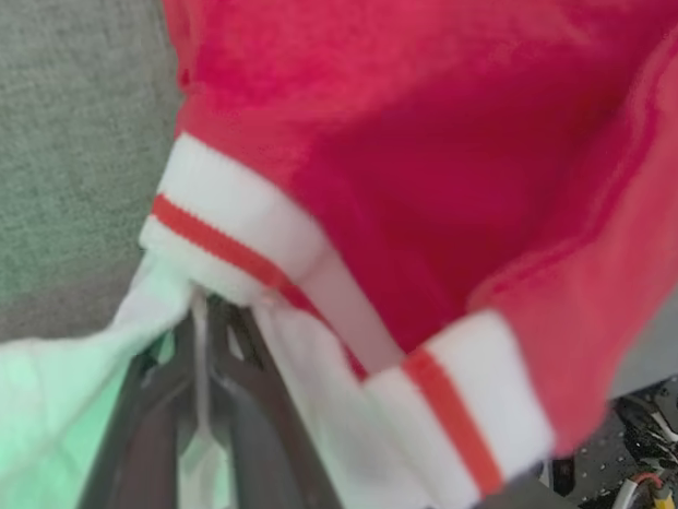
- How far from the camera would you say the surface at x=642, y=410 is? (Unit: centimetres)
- 52.5 cm or so.
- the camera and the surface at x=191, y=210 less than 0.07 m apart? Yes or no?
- No
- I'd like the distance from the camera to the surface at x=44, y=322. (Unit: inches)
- 4.0 in or so.
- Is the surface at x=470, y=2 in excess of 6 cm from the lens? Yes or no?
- Yes
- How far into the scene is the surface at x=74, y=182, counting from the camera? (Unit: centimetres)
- Maybe 9.4 cm.
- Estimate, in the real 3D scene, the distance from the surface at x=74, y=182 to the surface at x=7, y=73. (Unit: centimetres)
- It comes to 2.3 cm.
